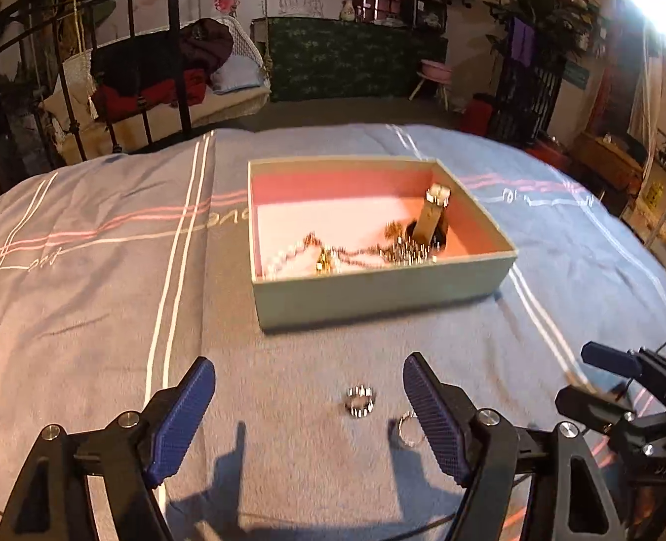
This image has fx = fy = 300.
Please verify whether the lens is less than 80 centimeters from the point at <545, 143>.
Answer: No
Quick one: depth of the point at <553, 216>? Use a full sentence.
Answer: The z-distance from the camera to the point at <553, 216> is 35.0 centimeters.
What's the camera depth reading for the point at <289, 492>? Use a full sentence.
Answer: From the viewpoint of this photo, the point at <289, 492> is 12.3 centimeters away.
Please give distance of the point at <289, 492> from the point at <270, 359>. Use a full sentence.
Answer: The straight-line distance between the point at <289, 492> and the point at <270, 359> is 8.4 centimeters.
